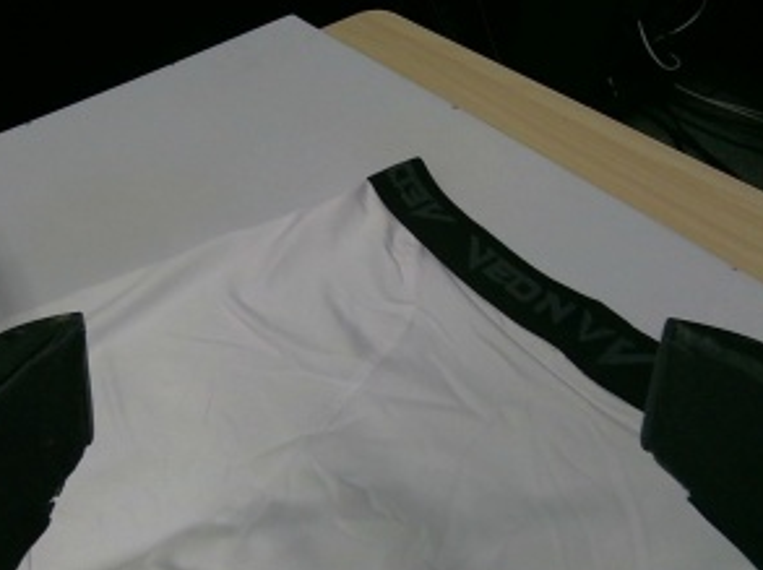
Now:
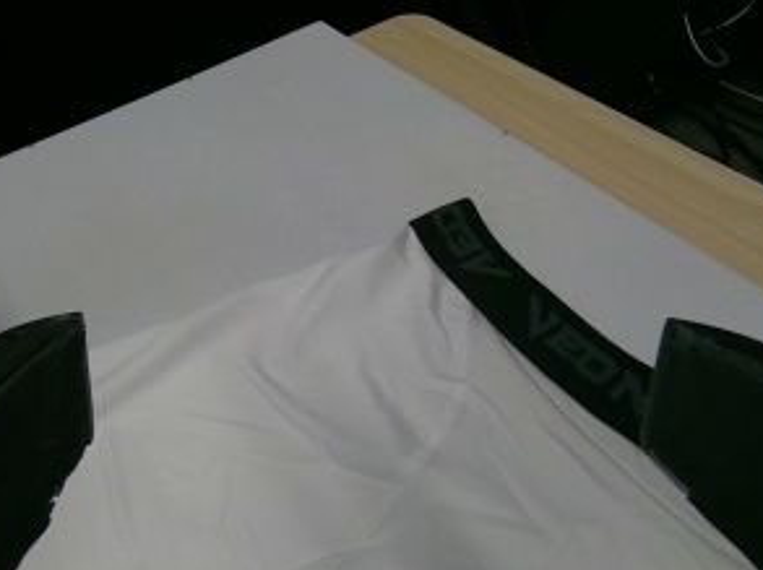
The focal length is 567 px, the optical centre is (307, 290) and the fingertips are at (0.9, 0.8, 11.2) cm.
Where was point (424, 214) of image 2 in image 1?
[381, 171]
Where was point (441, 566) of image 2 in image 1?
[389, 441]
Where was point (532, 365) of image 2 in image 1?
[471, 289]
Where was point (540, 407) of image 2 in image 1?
[476, 320]
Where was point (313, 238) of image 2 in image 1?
[283, 193]
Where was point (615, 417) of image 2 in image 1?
[539, 326]
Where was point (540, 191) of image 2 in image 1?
[482, 153]
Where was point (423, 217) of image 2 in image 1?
[380, 173]
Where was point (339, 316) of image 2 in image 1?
[306, 255]
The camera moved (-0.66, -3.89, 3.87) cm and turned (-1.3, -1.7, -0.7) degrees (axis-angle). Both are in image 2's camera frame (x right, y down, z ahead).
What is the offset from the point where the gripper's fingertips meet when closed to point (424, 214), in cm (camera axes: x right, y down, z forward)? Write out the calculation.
Match in image 1: (381, 171)
Lens distortion: small
Without the rotation = (381, 171) rotated by (1.3, 1.7, 0.7) degrees = (400, 158)
Shift in y = 158 - 214 = -56 px
Pixels from centre = 158 - 290 = -132 px
Depth = (focal length × move down - pixels from centre × move ahead) / shift = (567 × (-3.89) - (-132) × 3.87) / (-56) = (-2205.63 - (-510.84)) / (-56) = -1694.79 / (-56) = 30.3 cm
Right of the camera = (x - centre x) × depth / focal length = (424 - 307) × 30.3 / 567 = 6.3 cm
Down from the camera = (y - centre y) × depth / focal length = (214 - 290) × 30.3 / 567 = -4.1 cm
From the fingertips = (right, down, depth) - fingertips = (6.3, -4.1, 30.3) - (0.9, 0.8, 11.2) = (5.4, -4.9, 19.1) cm
Is that point where the fingertips would close? no
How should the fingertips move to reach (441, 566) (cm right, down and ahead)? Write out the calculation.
Match in image 1: (389, 441)
Lens distortion: small
Without the rotation = (389, 441) rotated by (1.3, 1.7, 0.7) degrees = (404, 429)
Shift in y = 429 - 566 = -137 px
Pixels from centre = 429 - 290 = 139 px
Depth = (focal length × move down - pixels from centre × move ahead) / shift = (567 × (-3.89) - 139 × 3.87) / (-137) = (-2205.63 - 537.93) / (-137) = -2743.56 / (-137) = 20.0 cm
Right of the camera = (x - centre x) × depth / focal length = (441 - 307) × 20.0 / 567 = 4.7 cm
Down from the camera = (y - centre y) × depth / focal length = (566 - 290) × 20.0 / 567 = 9.7 cm
From the fingertips = (right, down, depth) - fingertips = (4.7, 9.7, 20.0) - (0.9, 0.8, 11.2) = (3.8, 8.9, 8.8) cm
Is that point where the fingertips would close? no
